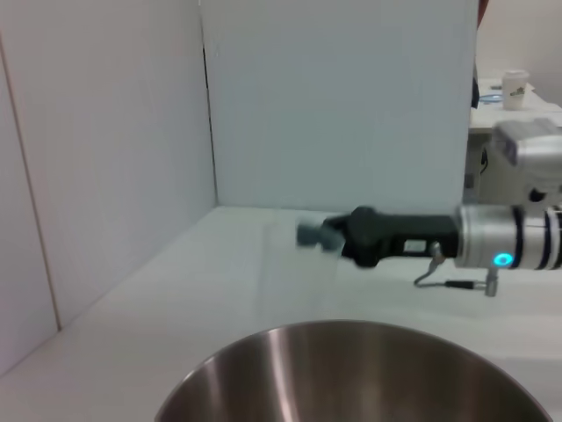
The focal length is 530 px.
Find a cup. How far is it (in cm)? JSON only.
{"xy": [515, 79], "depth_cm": 172.5}
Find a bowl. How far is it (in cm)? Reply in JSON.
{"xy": [327, 371], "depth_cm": 37.5}
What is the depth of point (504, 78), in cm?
173.8
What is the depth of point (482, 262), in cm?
46.2
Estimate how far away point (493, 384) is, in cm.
33.2
